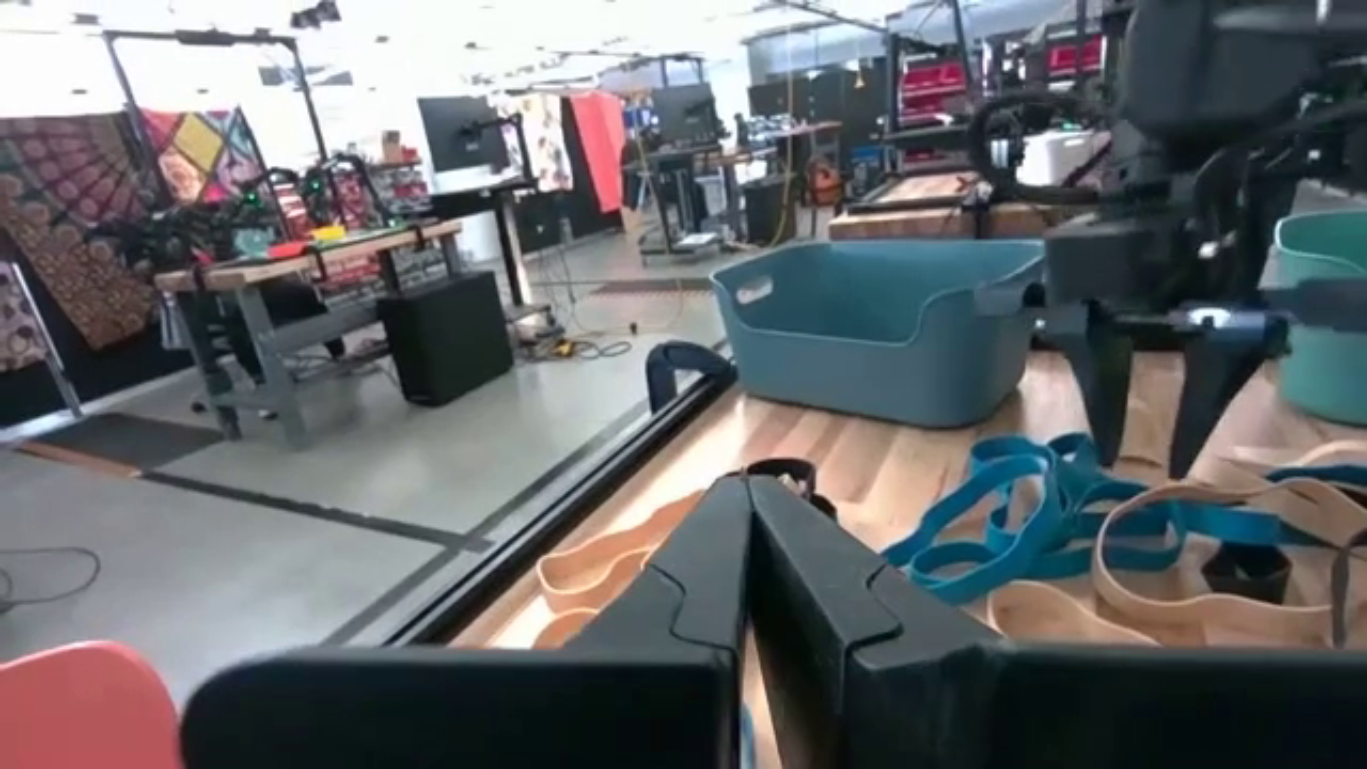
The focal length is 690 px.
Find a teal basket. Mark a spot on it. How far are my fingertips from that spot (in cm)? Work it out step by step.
Where the fingertips would meet: at (752, 512), depth ≈ 11.0 cm
Teal basket: at (928, 370), depth ≈ 56.2 cm
Ahead = object depth - fingertip depth = 56.2 - 11.0 = 45.2 cm
Right of the fingertips ≈ 18.5 cm
Down from the fingertips ≈ -3.6 cm
Total distance = √(ahead² + right² + down²) = √(45.2² + 18.5² + (-3.6)²) = 49.0 cm
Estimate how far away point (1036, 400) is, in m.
0.58
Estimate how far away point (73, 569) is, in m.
2.44
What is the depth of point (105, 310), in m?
4.18
